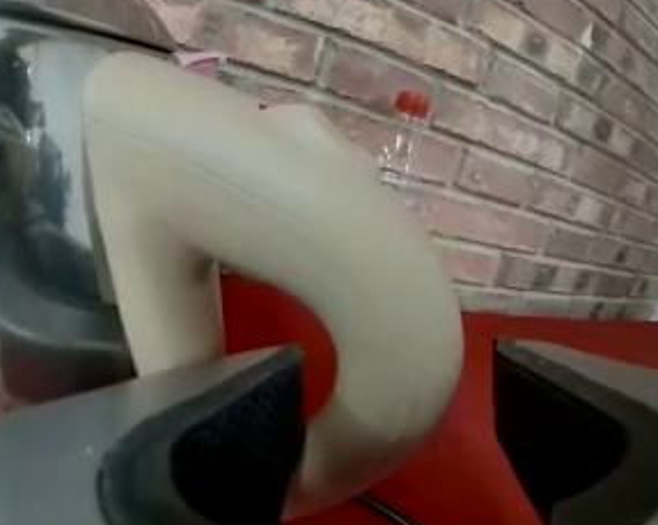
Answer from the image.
[INFO] farther object (the surface at (x=292, y=8) | the surface at (x=237, y=294)): The surface at (x=237, y=294)
[INFO] farther object (the surface at (x=340, y=33) | the surface at (x=615, y=234)): The surface at (x=615, y=234)
[INFO] farther object (the surface at (x=528, y=1) | the surface at (x=599, y=239)): The surface at (x=599, y=239)
[INFO] depth reading for the surface at (x=652, y=239): 500 mm
